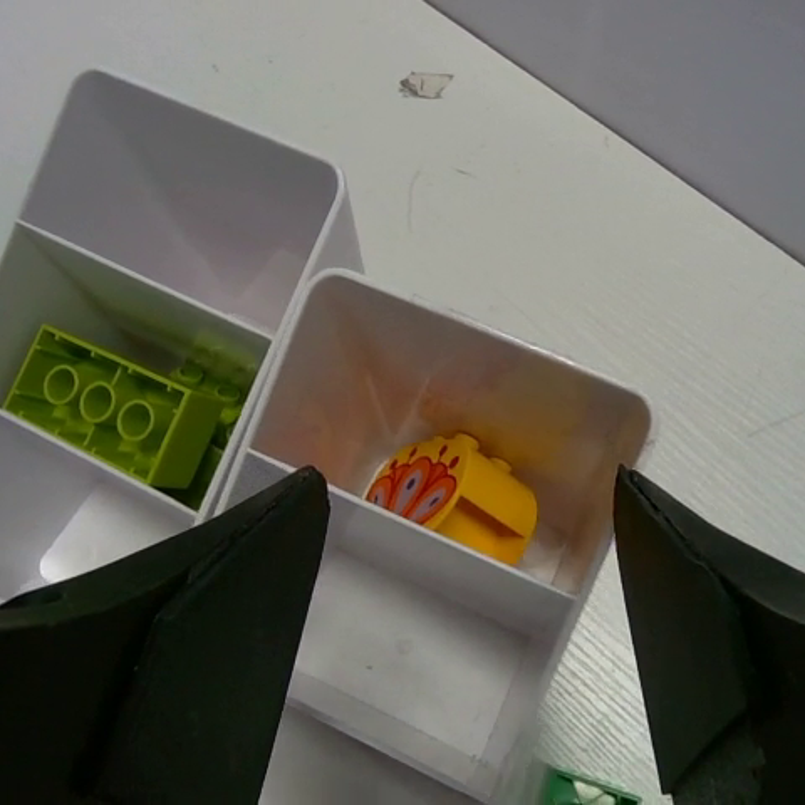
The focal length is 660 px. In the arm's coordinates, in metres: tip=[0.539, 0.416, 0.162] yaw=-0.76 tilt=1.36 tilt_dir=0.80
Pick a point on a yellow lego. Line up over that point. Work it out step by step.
Yellow lego: pixel (453, 490)
Going straight down, the gripper lands at: (469, 549)
Offset right in the image ≈ -0.005 m
Offset up in the image ≈ 0.017 m
Image right, in the arm's axes = (cos(yaw), sin(yaw)) = (cos(-0.76), sin(-0.76)) = (0.725, -0.689)
Image up, in the arm's axes = (-sin(yaw), cos(yaw)) = (0.689, 0.725)
Move = offset right × image right + offset up × image up = -0.005 × (0.725, -0.689) + 0.017 × (0.689, 0.725) = (0.008, 0.016) m
Goal = tip + move = (0.539, 0.416) + (0.008, 0.016) = (0.547, 0.432) m
Distance to move = √(0.008² + 0.016²) = 0.018 m
Lined up before moving (within 0.02 m)? 0.018 < 0.02, so yes
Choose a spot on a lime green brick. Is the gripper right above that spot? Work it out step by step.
Lime green brick: pixel (133, 418)
Going straight down, the gripper lands at: (469, 549)
Offset right in the image ≈ -0.107 m
Offset up in the image ≈ 0.037 m
Image right, in the arm's axes = (cos(yaw), sin(yaw)) = (cos(-0.76), sin(-0.76)) = (0.725, -0.689)
Image up, in the arm's axes = (-sin(yaw), cos(yaw)) = (0.689, 0.725)
Move = offset right × image right + offset up × image up = -0.107 × (0.725, -0.689) + 0.037 × (0.689, 0.725) = (-0.052, 0.101) m
Goal = tip + move = (0.539, 0.416) + (-0.052, 0.101) = (0.487, 0.517) m
Distance to move = √((-0.052)² + 0.101²) = 0.114 m
Lined up (within 0.02 m)? 0.114 ≥ 0.02, so no
